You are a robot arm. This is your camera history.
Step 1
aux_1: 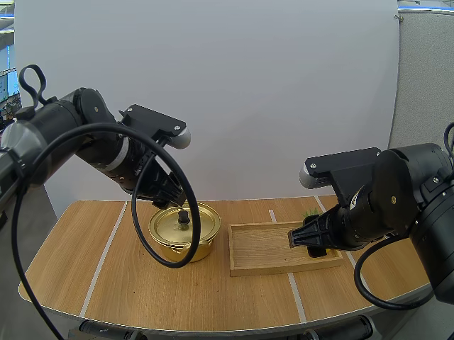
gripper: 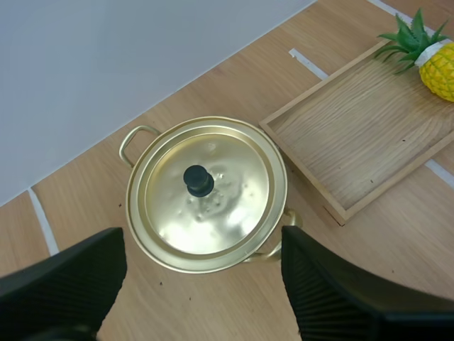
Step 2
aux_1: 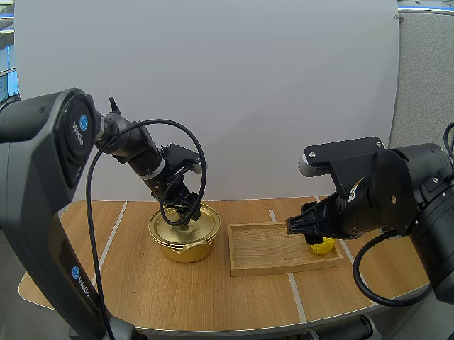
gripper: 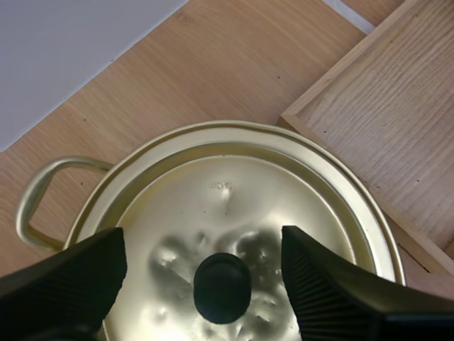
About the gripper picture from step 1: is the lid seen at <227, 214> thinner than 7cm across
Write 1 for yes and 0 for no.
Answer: 0
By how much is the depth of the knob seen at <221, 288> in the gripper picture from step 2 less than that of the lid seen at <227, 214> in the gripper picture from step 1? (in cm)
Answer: 15.8
